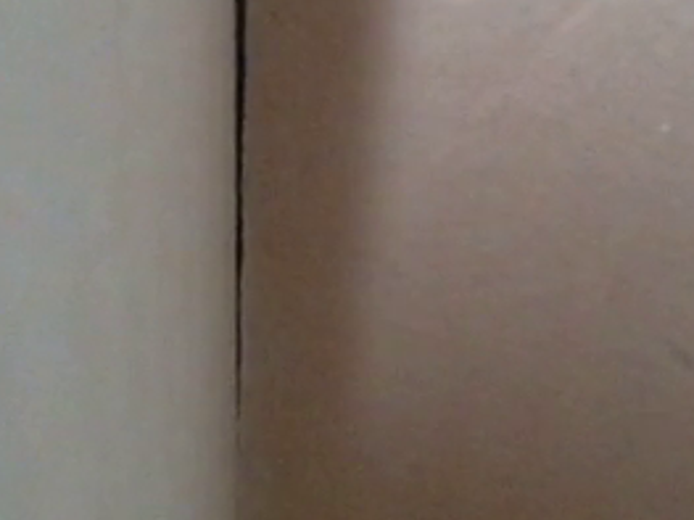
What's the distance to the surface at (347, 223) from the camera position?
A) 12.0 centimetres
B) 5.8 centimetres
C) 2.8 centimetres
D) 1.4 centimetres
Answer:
B) 5.8 centimetres
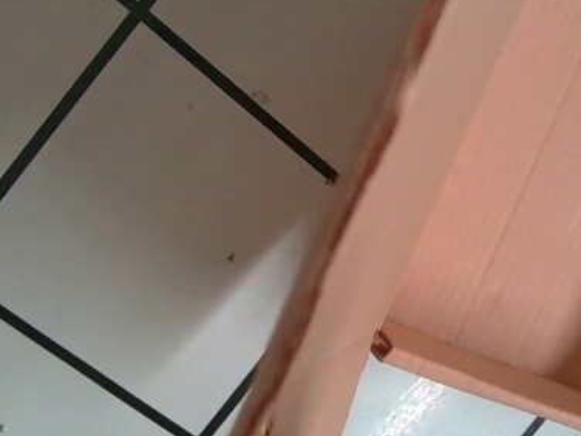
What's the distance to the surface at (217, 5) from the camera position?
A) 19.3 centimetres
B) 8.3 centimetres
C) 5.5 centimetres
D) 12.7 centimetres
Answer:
A) 19.3 centimetres
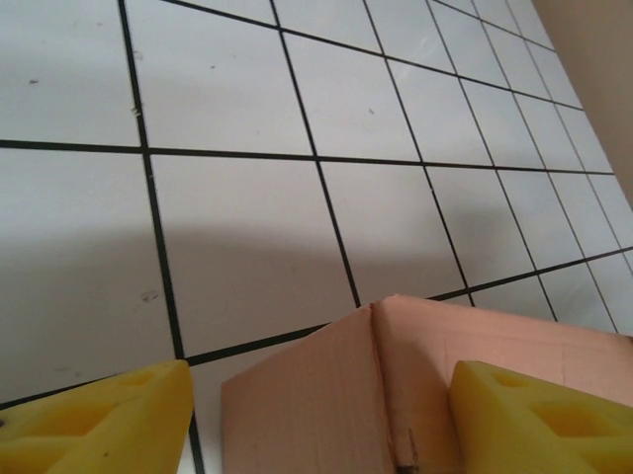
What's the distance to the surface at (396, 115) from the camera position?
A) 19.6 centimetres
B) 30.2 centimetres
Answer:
B) 30.2 centimetres
